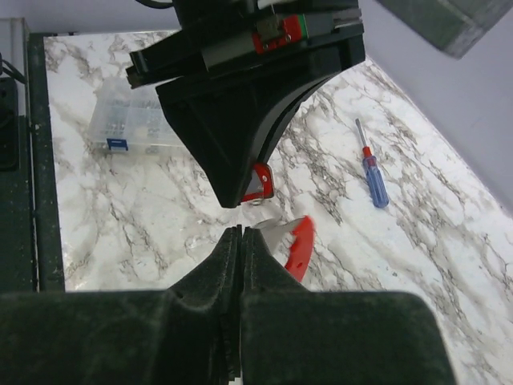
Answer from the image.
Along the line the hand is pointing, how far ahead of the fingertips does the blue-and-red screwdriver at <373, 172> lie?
29.3 centimetres
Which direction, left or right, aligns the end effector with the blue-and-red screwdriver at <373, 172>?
right
